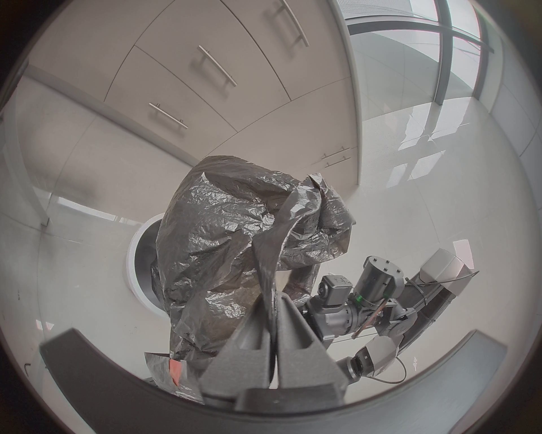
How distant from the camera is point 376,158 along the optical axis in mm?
929

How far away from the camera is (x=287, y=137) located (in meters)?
0.55

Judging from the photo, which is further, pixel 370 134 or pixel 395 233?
pixel 370 134

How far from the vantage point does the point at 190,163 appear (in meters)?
0.66

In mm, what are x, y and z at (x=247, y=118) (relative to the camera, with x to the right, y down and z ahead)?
(-83, -348, 450)

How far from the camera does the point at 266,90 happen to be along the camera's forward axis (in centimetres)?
36.4

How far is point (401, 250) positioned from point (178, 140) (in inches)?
51.05

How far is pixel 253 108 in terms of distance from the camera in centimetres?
41.7

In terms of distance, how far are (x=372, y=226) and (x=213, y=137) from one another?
1.02m

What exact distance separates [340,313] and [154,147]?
82.1 cm

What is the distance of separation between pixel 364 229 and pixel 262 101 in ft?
3.03

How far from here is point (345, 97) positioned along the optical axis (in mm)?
391

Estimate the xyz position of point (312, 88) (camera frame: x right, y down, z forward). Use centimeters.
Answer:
(13.1, -41.5, 36.5)

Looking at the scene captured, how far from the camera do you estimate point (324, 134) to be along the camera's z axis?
0.55 metres

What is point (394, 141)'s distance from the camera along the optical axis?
2.868ft

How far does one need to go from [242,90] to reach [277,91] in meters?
0.11

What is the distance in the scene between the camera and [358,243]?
2.864 ft

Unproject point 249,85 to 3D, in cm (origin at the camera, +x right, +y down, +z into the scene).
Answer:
(-6.6, -39.3, 34.0)

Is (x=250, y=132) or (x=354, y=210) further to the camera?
(x=354, y=210)

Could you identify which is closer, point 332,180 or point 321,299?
point 321,299

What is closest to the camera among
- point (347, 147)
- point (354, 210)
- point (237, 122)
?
point (237, 122)

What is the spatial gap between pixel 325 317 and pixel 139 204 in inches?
24.07

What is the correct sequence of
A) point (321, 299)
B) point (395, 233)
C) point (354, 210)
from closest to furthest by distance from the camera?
point (321, 299) < point (395, 233) < point (354, 210)
